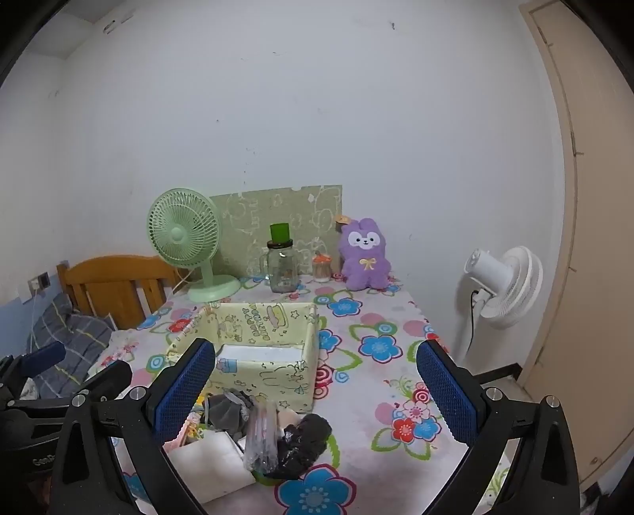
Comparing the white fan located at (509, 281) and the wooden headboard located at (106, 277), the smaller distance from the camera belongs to the white fan.
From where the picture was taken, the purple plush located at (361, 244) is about 67 centimetres away.
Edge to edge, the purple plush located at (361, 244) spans 12 centimetres.
